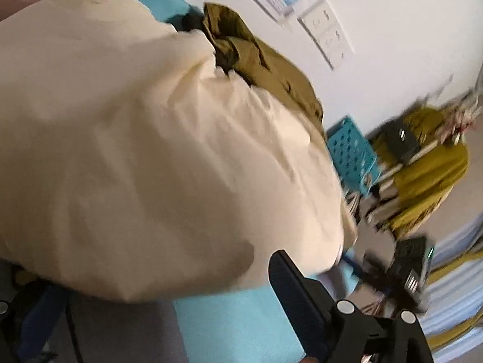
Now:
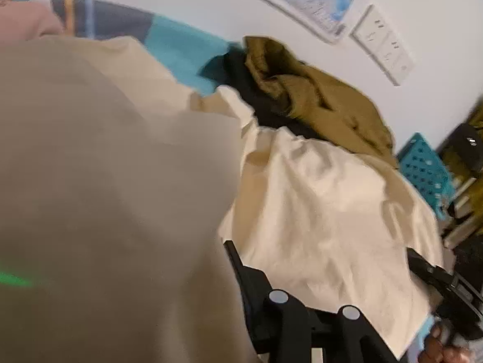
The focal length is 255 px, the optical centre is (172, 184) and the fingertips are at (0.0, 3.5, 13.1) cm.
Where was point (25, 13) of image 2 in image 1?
out of view
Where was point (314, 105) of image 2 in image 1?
[256, 62]
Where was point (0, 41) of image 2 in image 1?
out of view
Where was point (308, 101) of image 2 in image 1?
[251, 59]
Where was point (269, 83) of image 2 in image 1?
[220, 41]
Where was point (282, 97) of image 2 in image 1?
[230, 52]
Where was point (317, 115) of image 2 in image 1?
[258, 70]
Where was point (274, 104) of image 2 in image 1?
[223, 58]
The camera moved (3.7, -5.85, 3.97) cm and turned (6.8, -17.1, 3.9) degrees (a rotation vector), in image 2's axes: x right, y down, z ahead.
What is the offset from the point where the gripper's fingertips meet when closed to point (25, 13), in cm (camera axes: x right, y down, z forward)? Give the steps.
Match in image 1: out of view, so can't triangulate
Estimated depth: about 17.5 cm
Right of the camera: about -14.4 cm
Down from the camera: about -16.7 cm
From the fingertips = (right, down, depth) - fingertips = (-14.4, -16.7, 17.5) - (0.0, 3.5, 13.1) = (-14.4, -20.2, 4.4) cm
Between the fingers? no
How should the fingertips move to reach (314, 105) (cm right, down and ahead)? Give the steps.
Match in image 1: (256, 62)
Lens distortion: too large to triangulate
Estimated depth: about 27.5 cm
Right of the camera: about 17.9 cm
Down from the camera: about -9.9 cm
From the fingertips = (right, down, depth) - fingertips = (17.9, -9.9, 27.5) - (0.0, 3.5, 13.1) = (17.9, -13.4, 14.4) cm
Between the fingers? no
